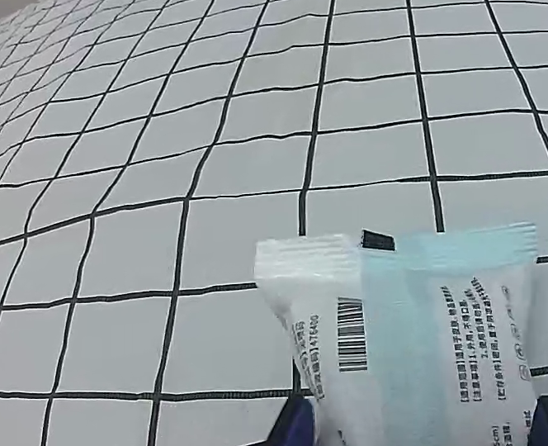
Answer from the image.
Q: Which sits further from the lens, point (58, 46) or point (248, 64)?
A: point (58, 46)
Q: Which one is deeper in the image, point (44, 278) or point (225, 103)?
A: point (225, 103)
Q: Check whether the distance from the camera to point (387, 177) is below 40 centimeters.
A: yes
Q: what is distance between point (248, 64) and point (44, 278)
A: 15.1 centimeters
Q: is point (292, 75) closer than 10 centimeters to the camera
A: no
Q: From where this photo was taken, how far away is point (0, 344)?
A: 18.8 centimeters
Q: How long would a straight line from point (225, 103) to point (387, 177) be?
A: 10.1 centimeters
